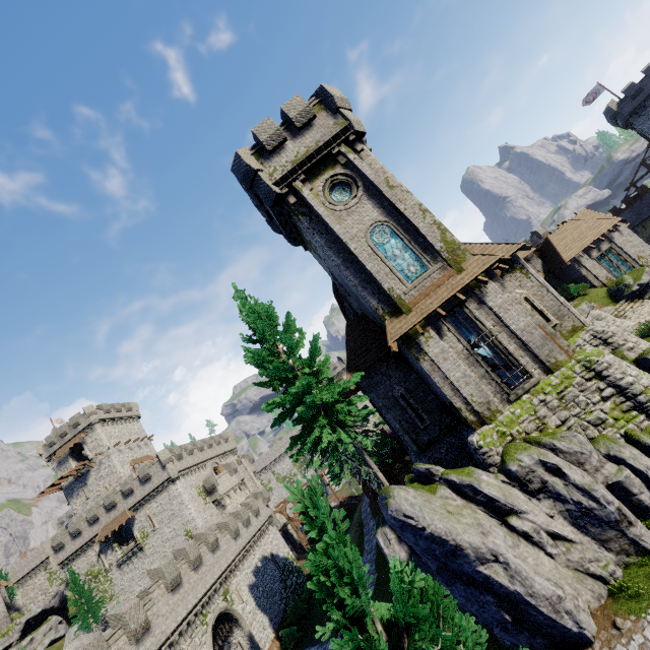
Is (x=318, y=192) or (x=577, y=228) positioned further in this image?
(x=577, y=228)

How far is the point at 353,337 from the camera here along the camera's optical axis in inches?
817

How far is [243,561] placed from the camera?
32.9 m

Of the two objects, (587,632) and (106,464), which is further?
(106,464)

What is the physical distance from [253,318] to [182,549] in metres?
22.8

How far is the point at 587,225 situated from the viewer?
112ft

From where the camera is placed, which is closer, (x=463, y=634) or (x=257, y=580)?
(x=463, y=634)

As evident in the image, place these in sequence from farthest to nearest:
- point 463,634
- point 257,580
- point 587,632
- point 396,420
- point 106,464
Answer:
point 106,464 > point 257,580 > point 396,420 > point 587,632 > point 463,634

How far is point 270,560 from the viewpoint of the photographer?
1448 inches

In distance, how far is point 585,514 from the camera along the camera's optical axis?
1145cm

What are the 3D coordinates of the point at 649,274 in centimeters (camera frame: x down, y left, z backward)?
(-420, -2708, -2712)

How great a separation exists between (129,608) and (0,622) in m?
48.2

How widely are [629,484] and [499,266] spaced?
1173 cm

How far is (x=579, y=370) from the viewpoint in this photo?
14516 mm

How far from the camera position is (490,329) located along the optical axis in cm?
1573

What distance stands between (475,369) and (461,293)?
386 cm

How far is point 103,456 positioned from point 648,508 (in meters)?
63.7

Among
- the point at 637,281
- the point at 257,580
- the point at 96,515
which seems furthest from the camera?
the point at 96,515

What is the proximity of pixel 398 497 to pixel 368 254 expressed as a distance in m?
11.8

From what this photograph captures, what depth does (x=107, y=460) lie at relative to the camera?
51.8 metres

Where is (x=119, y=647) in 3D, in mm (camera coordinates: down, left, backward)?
(18619, 11875, -18766)

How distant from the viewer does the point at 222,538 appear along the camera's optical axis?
104 ft

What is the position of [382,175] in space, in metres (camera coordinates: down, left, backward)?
(-8.60, -3.29, -18.66)
